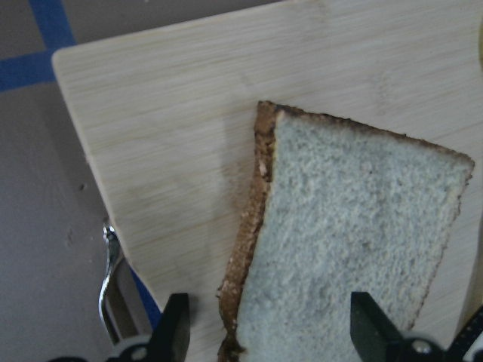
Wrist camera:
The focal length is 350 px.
> To reach the bread, how far do I go left or right, up or down, forward or back? Round it.
3 cm right, 5 cm up, 1 cm back.
